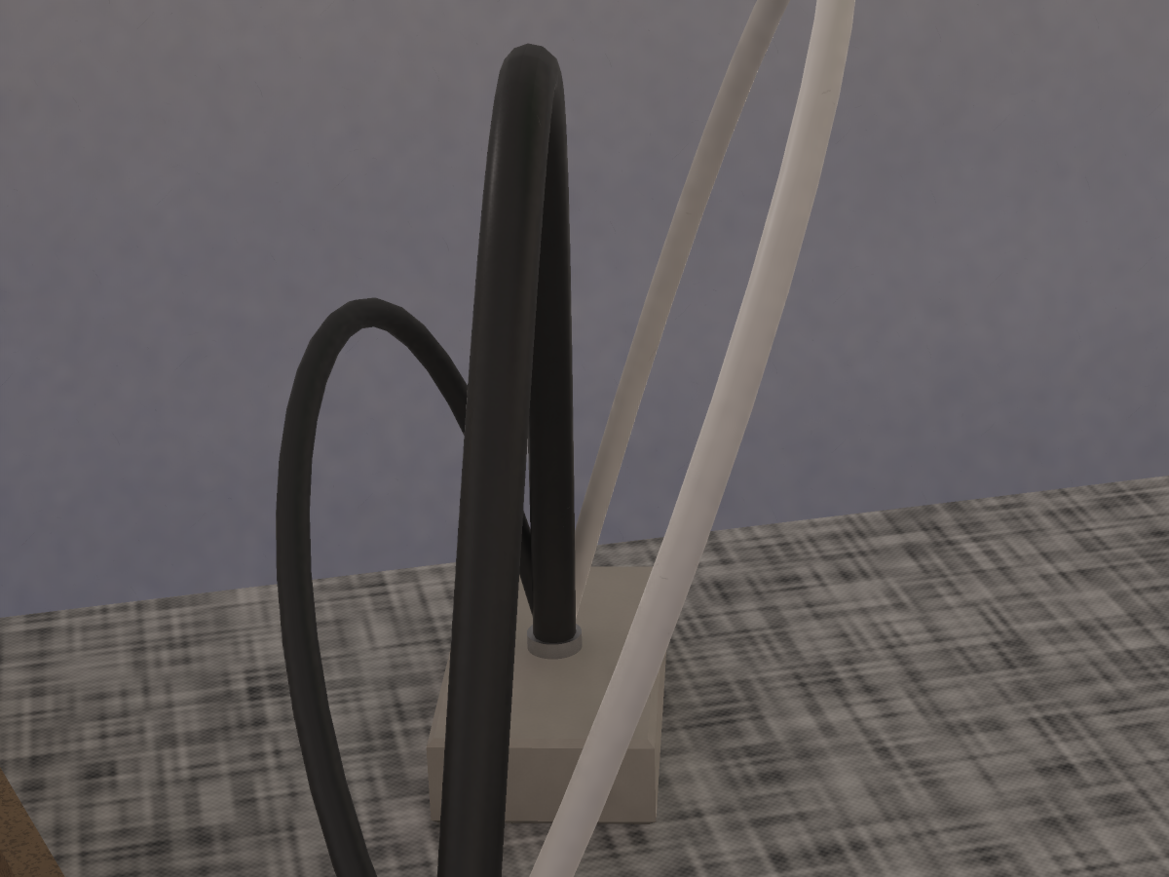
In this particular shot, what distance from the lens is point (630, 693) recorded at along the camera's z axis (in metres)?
0.42

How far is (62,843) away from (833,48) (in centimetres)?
34.9

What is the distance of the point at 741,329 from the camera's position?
42.5 cm

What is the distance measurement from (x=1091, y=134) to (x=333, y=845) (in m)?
0.75

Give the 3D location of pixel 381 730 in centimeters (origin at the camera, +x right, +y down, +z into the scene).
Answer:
(-6.4, 9.2, 71.2)

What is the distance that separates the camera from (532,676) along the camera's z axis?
0.68 metres

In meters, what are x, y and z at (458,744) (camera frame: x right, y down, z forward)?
(-0.025, 0.061, 0.448)

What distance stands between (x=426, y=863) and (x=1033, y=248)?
598 millimetres

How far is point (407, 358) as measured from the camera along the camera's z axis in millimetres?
1080

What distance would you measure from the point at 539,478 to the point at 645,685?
23.7 cm

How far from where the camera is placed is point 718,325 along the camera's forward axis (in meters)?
1.11

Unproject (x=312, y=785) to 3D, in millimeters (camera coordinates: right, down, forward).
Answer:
(-57, 72, 470)

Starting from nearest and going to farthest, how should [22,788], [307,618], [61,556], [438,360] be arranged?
[307,618] < [438,360] < [22,788] < [61,556]

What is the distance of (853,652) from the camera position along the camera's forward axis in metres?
0.75

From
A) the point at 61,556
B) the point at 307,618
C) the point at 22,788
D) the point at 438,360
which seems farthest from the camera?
the point at 61,556

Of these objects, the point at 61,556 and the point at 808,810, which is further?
the point at 61,556

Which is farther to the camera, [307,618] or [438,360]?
[438,360]

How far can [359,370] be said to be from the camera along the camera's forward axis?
42.41 inches

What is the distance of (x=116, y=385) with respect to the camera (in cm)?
105.4

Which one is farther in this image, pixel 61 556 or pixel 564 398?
pixel 61 556

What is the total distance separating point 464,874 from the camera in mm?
447

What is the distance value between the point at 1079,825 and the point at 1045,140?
0.53 m

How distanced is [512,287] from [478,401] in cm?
2.5
